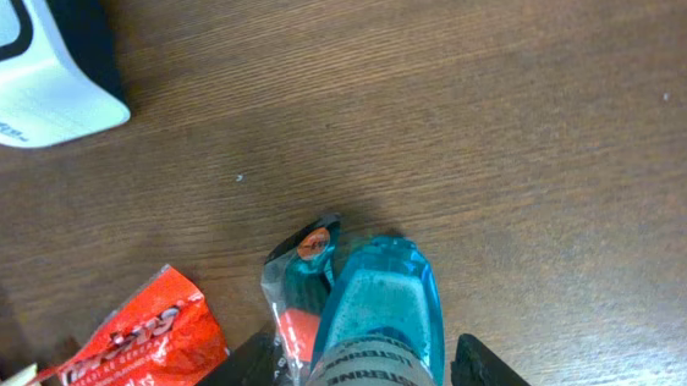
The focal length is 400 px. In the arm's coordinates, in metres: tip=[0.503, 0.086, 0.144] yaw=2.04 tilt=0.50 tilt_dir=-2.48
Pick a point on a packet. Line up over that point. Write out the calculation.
Packet: at (153, 349)
Going straight down, the gripper lands at: (359, 354)
Offset right in the picture ≈ -0.127 m
Offset up in the picture ≈ -0.036 m
Picture right, in the arm's axes = (cos(yaw), sin(yaw)) = (cos(2.04), sin(2.04)) = (-0.452, 0.892)
Picture up, in the arm's axes = (-sin(yaw), cos(yaw)) = (-0.892, -0.452)
Move = offset right × picture right + offset up × picture up = -0.127 × (-0.452, 0.892) + (-0.036) × (-0.892, -0.452) = (0.090, -0.097) m
New position = tip + move = (0.503, 0.086) + (0.090, -0.097) = (0.593, -0.011) m
Distance to move = √(0.090² + (-0.097)²) = 0.132 m
Already lined up (within 0.02 m)? 0.132 ≥ 0.02, so no
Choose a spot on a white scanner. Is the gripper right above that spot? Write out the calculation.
White scanner: at (48, 89)
Going straight down, the gripper lands at: (359, 354)
Offset right in the picture ≈ -0.183 m
Offset up in the picture ≈ 0.106 m
Picture right, in the arm's axes = (cos(yaw), sin(yaw)) = (cos(2.04), sin(2.04)) = (-0.452, 0.892)
Picture up, in the arm's axes = (-sin(yaw), cos(yaw)) = (-0.892, -0.452)
Move = offset right × picture right + offset up × picture up = -0.183 × (-0.452, 0.892) + 0.106 × (-0.892, -0.452) = (-0.012, -0.211) m
New position = tip + move = (0.503, 0.086) + (-0.012, -0.211) = (0.491, -0.125) m
Distance to move = √((-0.012)² + (-0.211)²) = 0.211 m
Lined up (within 0.02 m)? 0.211 ≥ 0.02, so no
